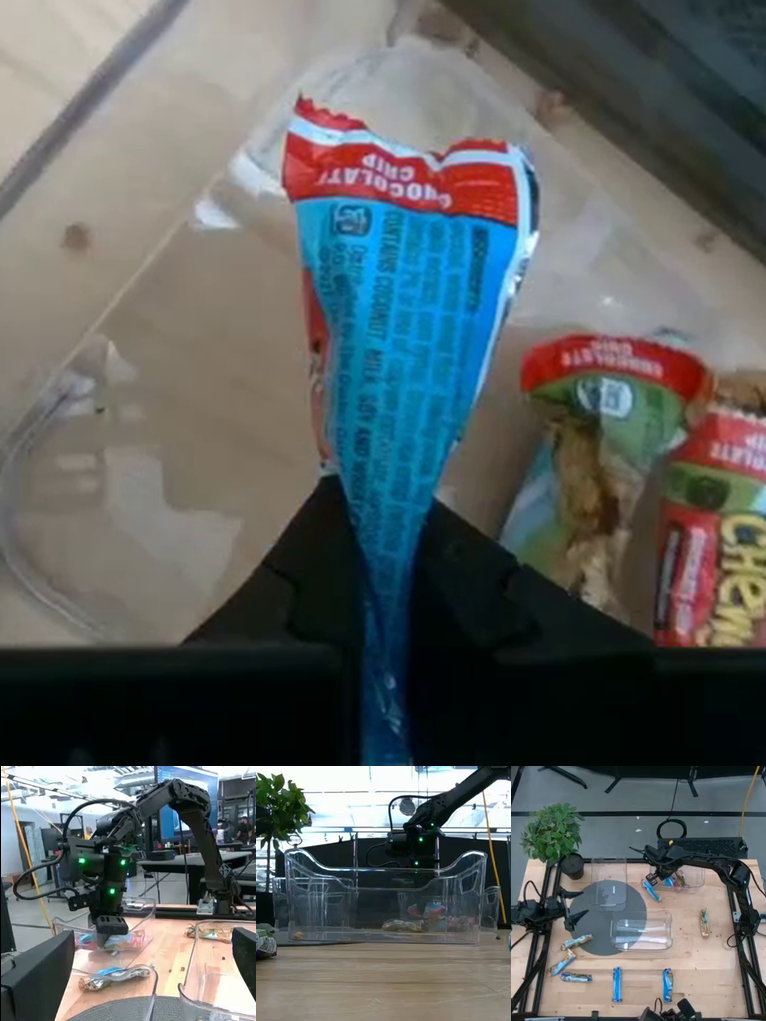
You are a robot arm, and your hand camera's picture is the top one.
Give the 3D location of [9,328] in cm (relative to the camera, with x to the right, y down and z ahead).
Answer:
(-7.1, -1.0, 12.2)

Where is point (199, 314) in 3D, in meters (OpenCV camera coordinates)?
(-0.037, -0.014, 0.133)

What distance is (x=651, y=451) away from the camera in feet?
0.45

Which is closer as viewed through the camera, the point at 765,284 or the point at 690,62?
the point at 690,62

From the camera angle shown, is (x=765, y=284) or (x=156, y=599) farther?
(x=765, y=284)

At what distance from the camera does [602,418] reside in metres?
0.14

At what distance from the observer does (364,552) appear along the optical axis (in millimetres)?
82

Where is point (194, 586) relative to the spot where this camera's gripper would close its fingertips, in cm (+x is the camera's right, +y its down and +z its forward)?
(-3.6, 2.4, 3.1)

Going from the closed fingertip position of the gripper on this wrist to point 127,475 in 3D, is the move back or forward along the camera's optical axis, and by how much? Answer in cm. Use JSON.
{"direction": "forward", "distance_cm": 2.3}

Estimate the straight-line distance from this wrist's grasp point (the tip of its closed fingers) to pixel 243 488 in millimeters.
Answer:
41

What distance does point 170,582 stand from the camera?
0.14m

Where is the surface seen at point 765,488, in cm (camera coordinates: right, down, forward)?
(7.0, 2.0, 13.6)

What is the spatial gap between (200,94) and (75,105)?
0.92 inches

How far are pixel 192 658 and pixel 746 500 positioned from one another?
0.419 ft

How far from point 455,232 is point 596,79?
8.6cm

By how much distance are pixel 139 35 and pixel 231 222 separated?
1.49 inches

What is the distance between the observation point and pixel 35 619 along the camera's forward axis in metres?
0.13

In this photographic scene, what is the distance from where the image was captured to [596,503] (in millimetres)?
138

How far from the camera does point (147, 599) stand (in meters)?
0.14

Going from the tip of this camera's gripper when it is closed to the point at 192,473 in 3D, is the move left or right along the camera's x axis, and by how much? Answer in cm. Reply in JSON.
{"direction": "left", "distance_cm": 3.6}

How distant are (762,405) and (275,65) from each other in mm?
115

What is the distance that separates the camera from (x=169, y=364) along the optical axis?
132 mm

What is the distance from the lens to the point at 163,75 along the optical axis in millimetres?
125

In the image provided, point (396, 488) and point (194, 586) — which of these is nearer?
point (396, 488)

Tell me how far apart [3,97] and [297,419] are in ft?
0.27

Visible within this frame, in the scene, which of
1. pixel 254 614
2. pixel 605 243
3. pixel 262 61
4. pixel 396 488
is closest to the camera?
pixel 254 614

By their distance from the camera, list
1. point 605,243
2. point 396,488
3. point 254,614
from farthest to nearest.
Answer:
1. point 605,243
2. point 396,488
3. point 254,614
